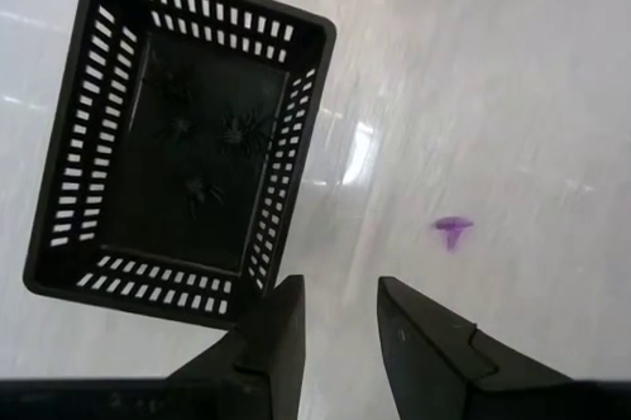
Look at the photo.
Q1. Follow the gripper's pointing line: does it get within 3.9cm of the black basket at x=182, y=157?
A1. No

Q2. What is the forward (approach-axis) distance from the jaw tips to the black basket, in cm? Just the number.
A2. 13.8

